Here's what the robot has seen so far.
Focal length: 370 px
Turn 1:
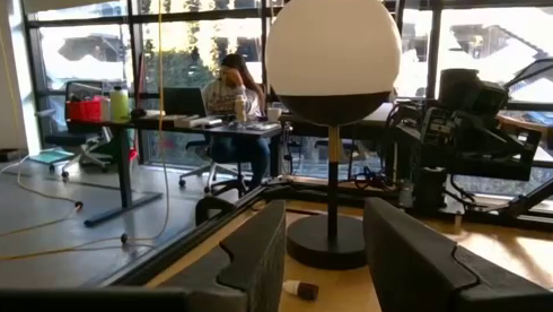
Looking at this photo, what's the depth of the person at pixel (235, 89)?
~2.64 m

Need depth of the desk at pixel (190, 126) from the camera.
~2.32 m

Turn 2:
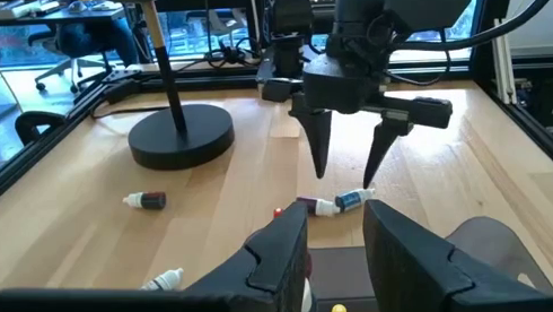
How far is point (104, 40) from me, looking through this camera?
~2.42 m

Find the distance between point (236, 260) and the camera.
~0.07 m

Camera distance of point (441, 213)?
~0.40 m

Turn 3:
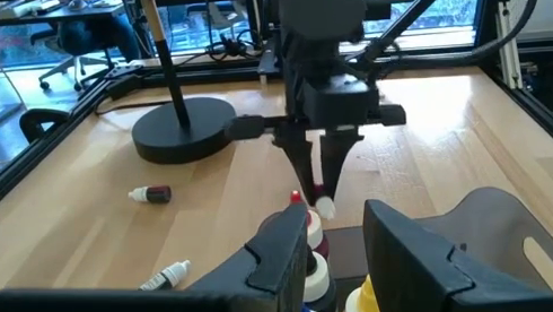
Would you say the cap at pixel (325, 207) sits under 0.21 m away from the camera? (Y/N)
N

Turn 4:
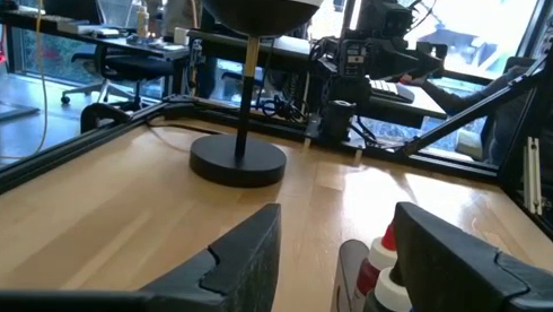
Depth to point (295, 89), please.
~1.14 m

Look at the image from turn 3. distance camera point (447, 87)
~0.63 m

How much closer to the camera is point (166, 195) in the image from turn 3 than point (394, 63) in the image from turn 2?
0.29 m

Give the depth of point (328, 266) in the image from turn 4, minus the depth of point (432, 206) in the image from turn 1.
-0.32 m

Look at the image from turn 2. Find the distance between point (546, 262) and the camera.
~0.33 m

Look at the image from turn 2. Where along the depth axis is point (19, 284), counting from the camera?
~0.37 m

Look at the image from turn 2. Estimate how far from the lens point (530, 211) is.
~0.39 m

